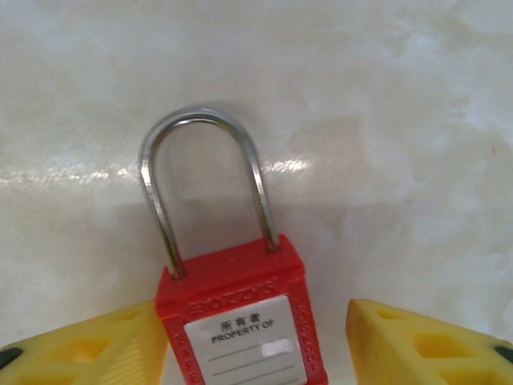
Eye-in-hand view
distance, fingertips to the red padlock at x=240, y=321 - 1.3 centimetres
